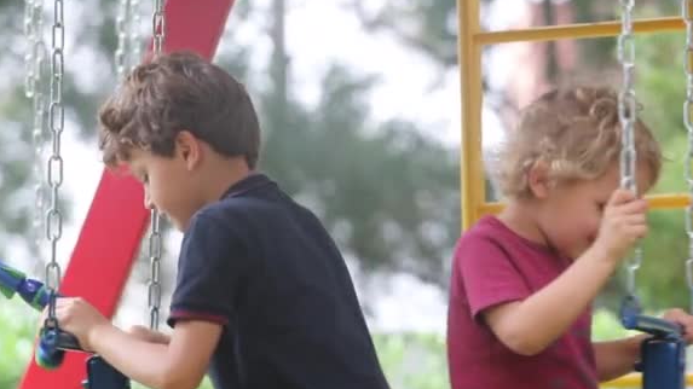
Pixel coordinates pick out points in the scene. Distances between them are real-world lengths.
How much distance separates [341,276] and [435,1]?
47.2ft

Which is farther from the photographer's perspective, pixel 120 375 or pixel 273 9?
pixel 273 9

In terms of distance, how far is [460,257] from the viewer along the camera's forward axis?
500cm

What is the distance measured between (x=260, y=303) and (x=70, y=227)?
1222cm

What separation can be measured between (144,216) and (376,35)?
12.5m

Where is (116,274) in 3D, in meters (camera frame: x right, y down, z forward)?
(-0.51, 0.18, 6.98)

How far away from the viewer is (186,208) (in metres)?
4.95

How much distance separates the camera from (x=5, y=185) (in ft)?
59.2

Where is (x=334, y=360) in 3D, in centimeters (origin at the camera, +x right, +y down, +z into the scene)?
(-2, 25, 479)

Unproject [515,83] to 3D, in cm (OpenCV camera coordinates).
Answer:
(100, -65, 1866)

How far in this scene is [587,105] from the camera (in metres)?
4.97

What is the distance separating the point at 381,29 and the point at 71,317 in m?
14.7

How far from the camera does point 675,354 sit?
15.5 ft

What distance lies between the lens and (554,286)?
14.9 feet

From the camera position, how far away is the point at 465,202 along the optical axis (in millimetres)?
6481

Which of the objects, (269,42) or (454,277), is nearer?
(454,277)

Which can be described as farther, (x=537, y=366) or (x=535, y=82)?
(x=535, y=82)

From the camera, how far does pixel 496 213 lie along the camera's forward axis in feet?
21.0

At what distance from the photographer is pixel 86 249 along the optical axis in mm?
6988

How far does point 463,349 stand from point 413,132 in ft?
44.0

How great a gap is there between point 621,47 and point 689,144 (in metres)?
0.74
